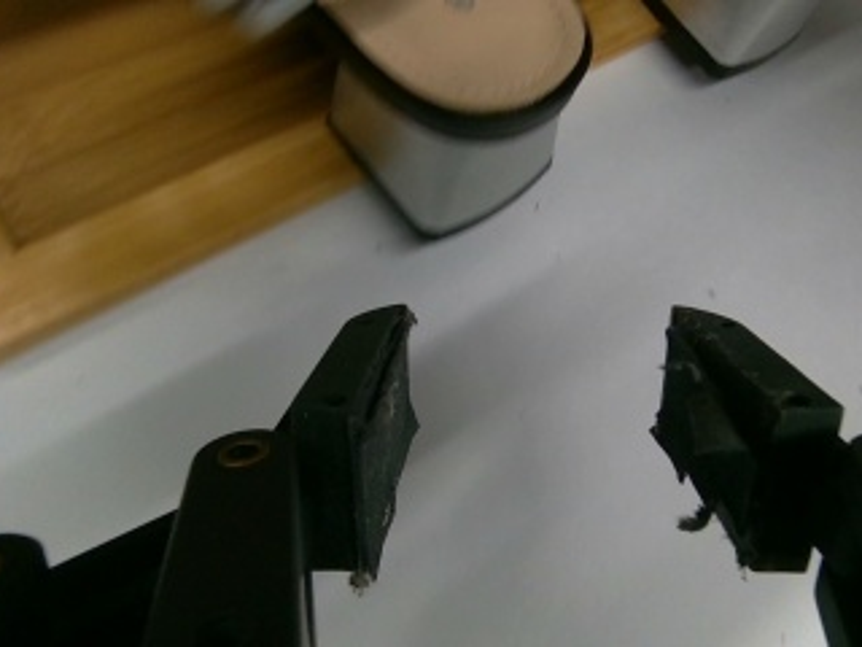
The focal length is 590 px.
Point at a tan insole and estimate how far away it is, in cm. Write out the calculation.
Location: (480, 55)
Endpoints: (365, 56), (580, 56)
Apparent span = 580 - 365 = 215 px
Physical span ≈ 4.8 cm
Depth = focal length · physical span / apparent span = 590 · 4.8 / 215 = 13.2 cm
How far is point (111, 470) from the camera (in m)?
0.144
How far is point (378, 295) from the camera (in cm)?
17.0
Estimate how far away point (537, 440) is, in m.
0.168
